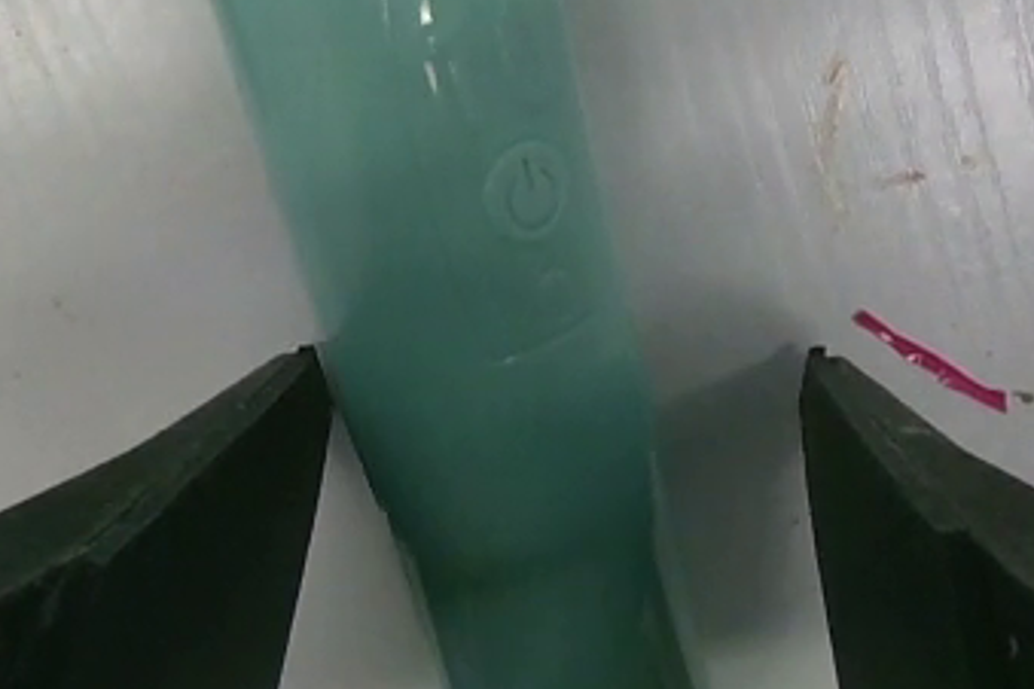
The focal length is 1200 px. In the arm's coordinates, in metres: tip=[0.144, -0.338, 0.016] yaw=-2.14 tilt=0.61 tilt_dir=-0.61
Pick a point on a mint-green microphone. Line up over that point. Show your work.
Mint-green microphone: pixel (440, 99)
Spot straight below the gripper: (563, 384)
Error right in the picture: about -0.010 m
Error up in the picture: about 0.040 m
Picture right, in the arm's axes = (cos(yaw), sin(yaw)) = (cos(-2.14), sin(-2.14)) = (-0.539, -0.842)
Picture up, in the arm's axes = (-sin(yaw), cos(yaw)) = (0.842, -0.539)
Move = error right * picture right + error up * picture up = -0.010 * (-0.539, -0.842) + 0.040 * (0.842, -0.539) = (0.039, -0.013) m
Target = tip + move = (0.144, -0.338) + (0.039, -0.013) = (0.183, -0.351) m
Distance to move = sqrt(0.039^2 + (-0.013)^2) = 0.041 m
Lined up before the move (within 0.02 m)? 0.041 >= 0.02, so no
